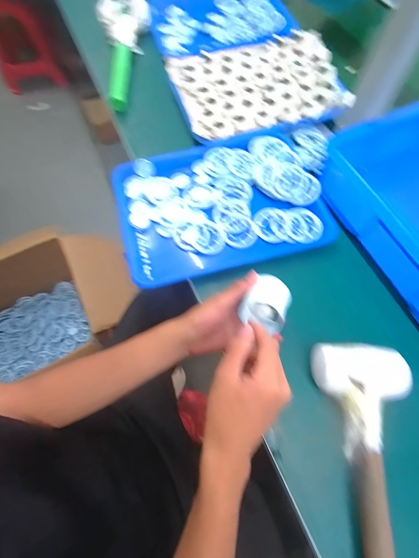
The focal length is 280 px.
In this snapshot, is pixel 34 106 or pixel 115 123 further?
pixel 34 106

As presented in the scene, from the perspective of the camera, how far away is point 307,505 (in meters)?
0.362

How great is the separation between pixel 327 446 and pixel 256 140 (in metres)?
0.509

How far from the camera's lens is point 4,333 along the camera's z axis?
1.065 m

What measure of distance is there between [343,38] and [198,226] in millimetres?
1291

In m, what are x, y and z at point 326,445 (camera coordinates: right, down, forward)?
(0.153, 0.218, 0.369)

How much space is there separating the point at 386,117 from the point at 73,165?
1836mm

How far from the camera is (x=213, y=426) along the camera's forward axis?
28.5 centimetres

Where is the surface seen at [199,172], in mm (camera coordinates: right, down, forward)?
(-18, -198, 526)

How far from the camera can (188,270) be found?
438mm

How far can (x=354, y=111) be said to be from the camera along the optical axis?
47.2cm

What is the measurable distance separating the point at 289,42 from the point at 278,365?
73.1 centimetres

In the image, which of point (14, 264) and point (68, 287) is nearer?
point (14, 264)

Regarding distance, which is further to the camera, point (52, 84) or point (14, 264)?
point (52, 84)

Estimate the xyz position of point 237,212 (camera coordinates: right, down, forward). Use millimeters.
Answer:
(48, -114, 487)

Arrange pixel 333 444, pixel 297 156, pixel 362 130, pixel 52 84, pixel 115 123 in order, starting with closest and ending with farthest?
pixel 333 444
pixel 362 130
pixel 297 156
pixel 115 123
pixel 52 84

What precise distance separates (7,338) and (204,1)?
1261mm

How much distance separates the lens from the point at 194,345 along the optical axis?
1.241ft

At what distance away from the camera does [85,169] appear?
1.804 meters

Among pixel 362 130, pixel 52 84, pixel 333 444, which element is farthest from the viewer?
pixel 52 84

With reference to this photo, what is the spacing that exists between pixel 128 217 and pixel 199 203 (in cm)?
12.5

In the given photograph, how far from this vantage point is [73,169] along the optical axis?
1820mm

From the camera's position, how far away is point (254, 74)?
0.604 meters
